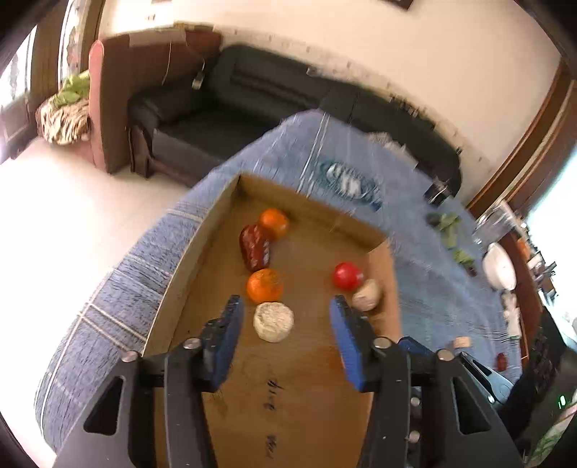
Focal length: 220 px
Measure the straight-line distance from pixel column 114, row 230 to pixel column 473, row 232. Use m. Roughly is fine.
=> 1.57
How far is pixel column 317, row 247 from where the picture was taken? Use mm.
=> 262
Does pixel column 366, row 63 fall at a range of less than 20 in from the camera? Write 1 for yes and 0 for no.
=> 0
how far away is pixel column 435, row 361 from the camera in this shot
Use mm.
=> 60
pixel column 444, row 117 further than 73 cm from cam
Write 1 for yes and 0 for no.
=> 1
